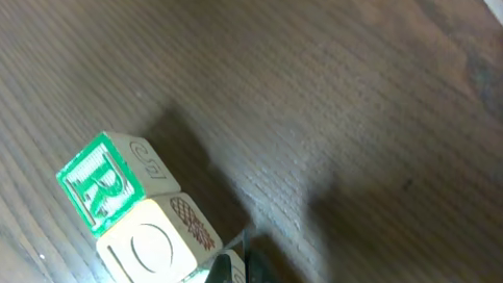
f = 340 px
How wide does the cube at 116,175 measure?
[A] 38 millimeters
[B] 64 millimeters
Answer:
A
